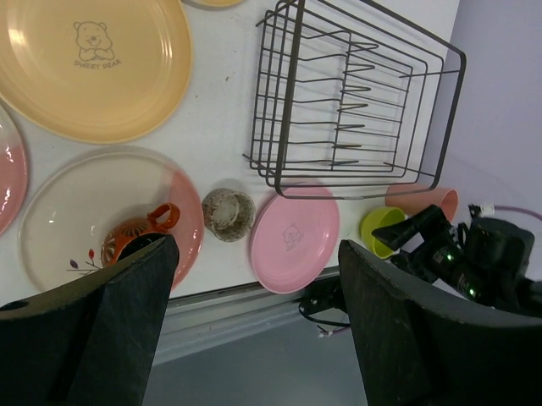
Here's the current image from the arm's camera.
### Which way should the yellow-orange plate near (x=93, y=63) slide to reach the farther side edge of the photo, left or right?
right

### To put the cream-and-pink plate near (x=59, y=203) dead centre, is aiming the camera a bit more to the right the correct fix?
no

